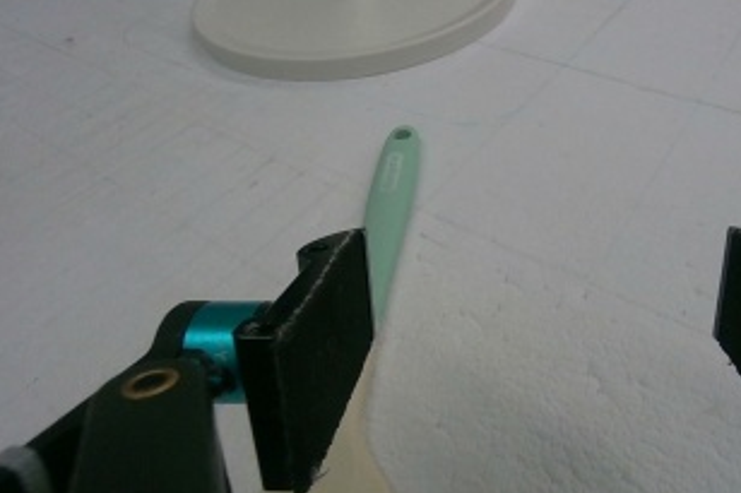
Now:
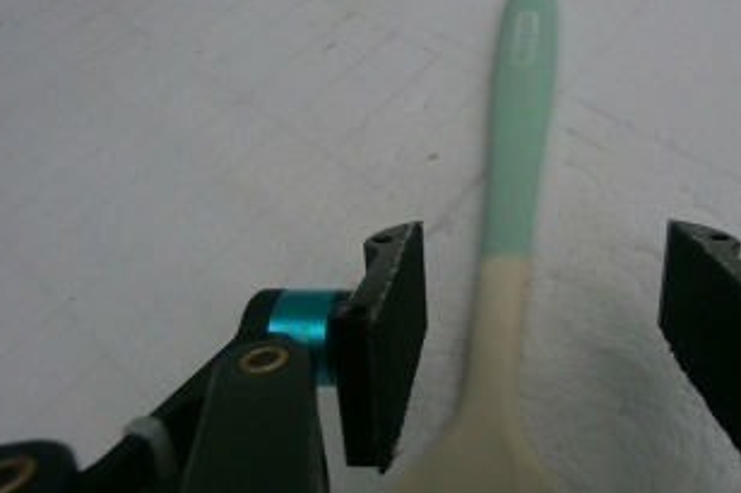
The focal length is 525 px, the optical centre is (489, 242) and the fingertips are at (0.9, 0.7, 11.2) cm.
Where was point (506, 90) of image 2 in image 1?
[374, 209]
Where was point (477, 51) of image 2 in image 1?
[361, 182]
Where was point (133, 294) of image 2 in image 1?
[85, 372]
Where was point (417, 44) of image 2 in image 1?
[318, 179]
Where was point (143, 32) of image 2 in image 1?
[110, 180]
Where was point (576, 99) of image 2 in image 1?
[429, 212]
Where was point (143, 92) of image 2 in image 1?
[106, 224]
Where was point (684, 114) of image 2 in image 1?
[505, 218]
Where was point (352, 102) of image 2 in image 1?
[266, 223]
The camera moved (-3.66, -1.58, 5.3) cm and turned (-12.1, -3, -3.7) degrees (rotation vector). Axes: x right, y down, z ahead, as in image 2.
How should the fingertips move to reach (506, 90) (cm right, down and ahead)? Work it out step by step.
Match in image 1: (374, 209)
Lens distortion: small
With the camera's turn undone = (374, 209) rotated by (12.1, 3, 3.7) degrees = (405, 89)
Shift in x = 405 - 506 = -101 px
Pixels from centre = 405 - 489 = -84 px
Depth = (focal length * move right - pixels from centre * move ahead) / shift = (525 * (-3.66) - (-84) * 5.3) / (-101) = (-1921.5 - (-445.2)) / (-101) = -1476.3 / (-101) = 14.6 cm
Right of the camera = (x - centre x) * depth / focal length = (506 - 489) * 14.6 / 525 = 0.5 cm
Down from the camera = (y - centre y) * depth / focal length = (90 - 242) * 14.6 / 525 = -4.2 cm
Offset = (right, down, depth) - fingertips = (0.5, -4.2, 14.6) - (0.9, 0.7, 11.2) = (-0.4, -4.9, 3.4) cm
Between the fingers? no
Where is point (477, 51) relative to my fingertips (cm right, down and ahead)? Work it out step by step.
Match in image 1: (361, 182)
Lens distortion: small
With the camera's turn undone = (361, 182) rotated by (12.1, 3, 3.7) degrees = (392, 59)
Shift in x = 392 - 477 = -85 px
Pixels from centre = 392 - 489 = -97 px
Depth = (focal length * move right - pixels from centre * move ahead) / shift = (525 * (-3.66) - (-97) * 5.3) / (-85) = (-1921.5 - (-514.1)) / (-85) = -1407.4 / (-85) = 16.6 cm
Right of the camera = (x - centre x) * depth / focal length = (477 - 489) * 16.6 / 525 = -0.4 cm
Down from the camera = (y - centre y) * depth / focal length = (51 - 242) * 16.6 / 525 = -6.0 cm
Offset = (right, down, depth) - fingertips = (-0.4, -6.0, 16.6) - (0.9, 0.7, 11.2) = (-1.3, -6.7, 5.4) cm
Between the fingers? no
